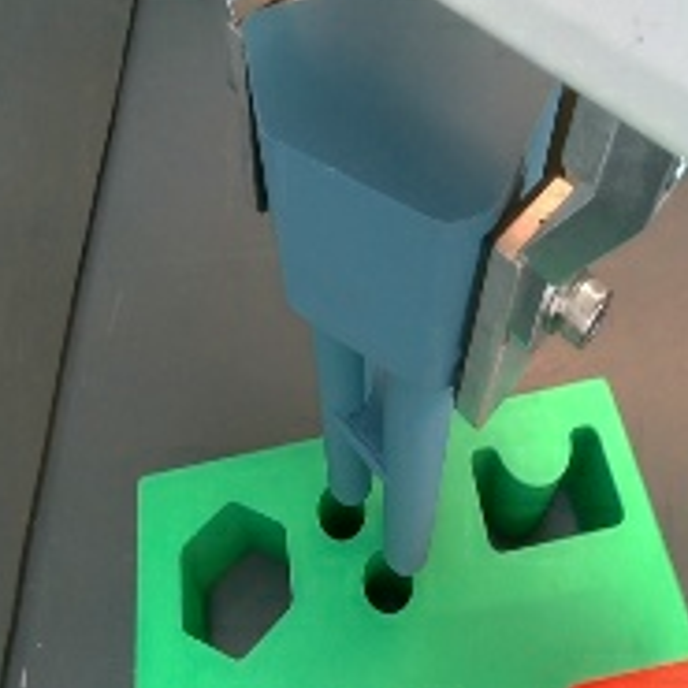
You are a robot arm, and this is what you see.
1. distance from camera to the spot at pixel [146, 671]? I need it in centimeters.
23.5
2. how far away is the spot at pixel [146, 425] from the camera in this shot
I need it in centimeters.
34.1
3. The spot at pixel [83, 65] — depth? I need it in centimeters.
44.2
